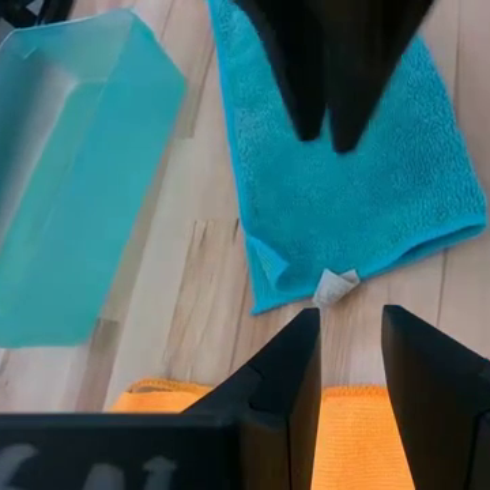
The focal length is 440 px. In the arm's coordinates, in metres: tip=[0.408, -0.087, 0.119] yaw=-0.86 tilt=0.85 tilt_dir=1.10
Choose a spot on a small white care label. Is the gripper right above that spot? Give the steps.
Small white care label: pixel (335, 285)
Going straight down, the gripper lands at: (436, 386)
Error right in the image: about -0.047 m
Error up in the image: about 0.056 m
Image right, in the arm's axes = (cos(yaw), sin(yaw)) = (cos(-0.86), sin(-0.86)) = (0.652, -0.758)
Image up, in the arm's axes = (-sin(yaw), cos(yaw)) = (0.758, 0.652)
Move = error right * image right + error up * image up = -0.047 * (0.652, -0.758) + 0.056 * (0.758, 0.652) = (0.012, 0.072) m
Target = tip + move = (0.408, -0.087) + (0.012, 0.072) = (0.420, -0.015) m
Length of the move = sqrt(0.012^2 + 0.072^2) = 0.073 m
Lined up (within 0.02 m)? 0.073 >= 0.02, so no
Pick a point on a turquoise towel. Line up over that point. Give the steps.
Turquoise towel: pixel (362, 210)
Going straight down, the gripper lands at: (436, 386)
Error right in the image: about -0.030 m
Error up in the image: about 0.102 m
Image right, in the arm's axes = (cos(yaw), sin(yaw)) = (cos(-0.86), sin(-0.86)) = (0.652, -0.758)
Image up, in the arm's axes = (-sin(yaw), cos(yaw)) = (0.758, 0.652)
Move = error right * image right + error up * image up = -0.030 * (0.652, -0.758) + 0.102 * (0.758, 0.652) = (0.058, 0.089) m
Target = tip + move = (0.408, -0.087) + (0.058, 0.089) = (0.466, 0.002) m
Length of the move = sqrt(0.058^2 + 0.089^2) = 0.106 m
Already lined up (within 0.02 m)? 0.106 >= 0.02, so no
